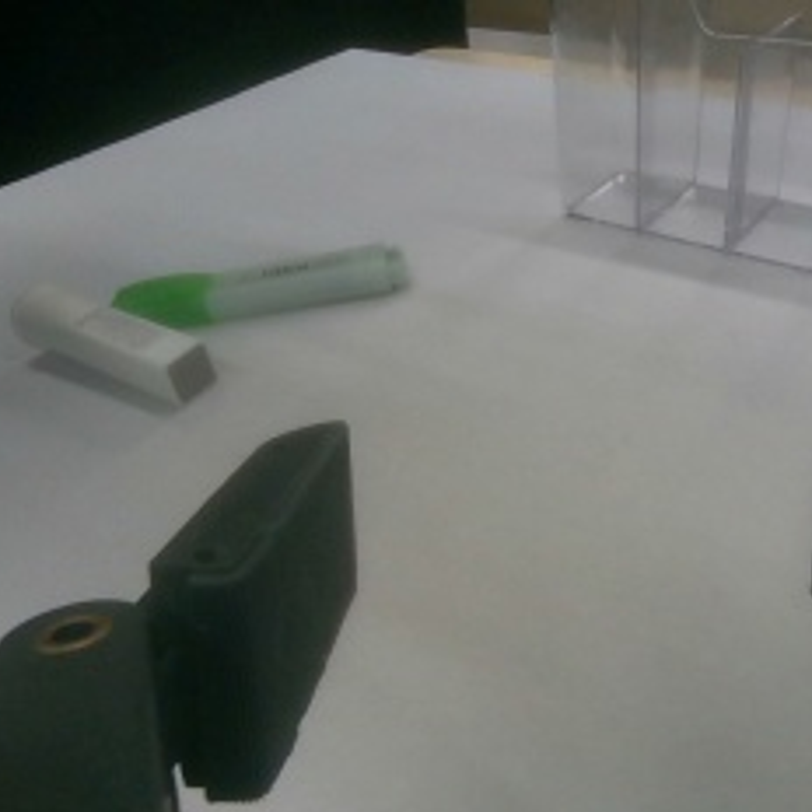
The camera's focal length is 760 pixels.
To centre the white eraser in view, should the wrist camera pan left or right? left
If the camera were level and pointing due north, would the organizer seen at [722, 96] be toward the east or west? east
